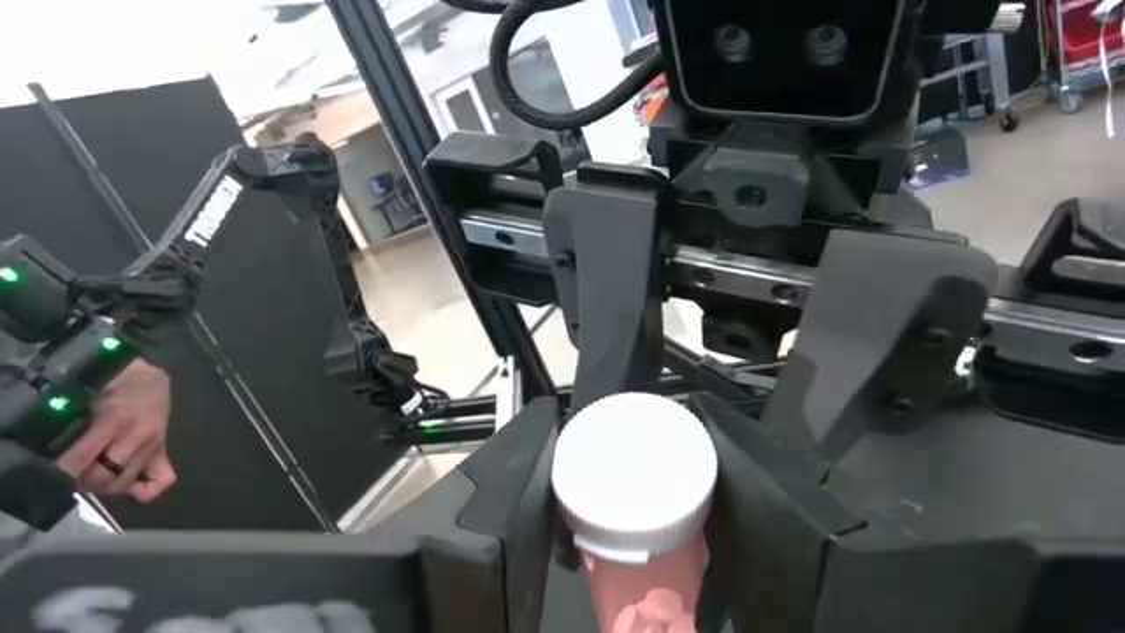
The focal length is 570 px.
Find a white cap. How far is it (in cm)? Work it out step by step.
Position in the image: (635, 468)
Opposite edges: (616, 560), (649, 395)
Size in pixels = √((649 - 616)² + (560 - 395)²) = 168 px
Actual size ≈ 2.7 cm
Distance from the camera = focal length · actual size / size in pixels = 570 · 2.7 / 168 = 9.2 cm
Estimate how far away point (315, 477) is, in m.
2.15
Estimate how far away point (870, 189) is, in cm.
13.4
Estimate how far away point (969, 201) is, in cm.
266.7
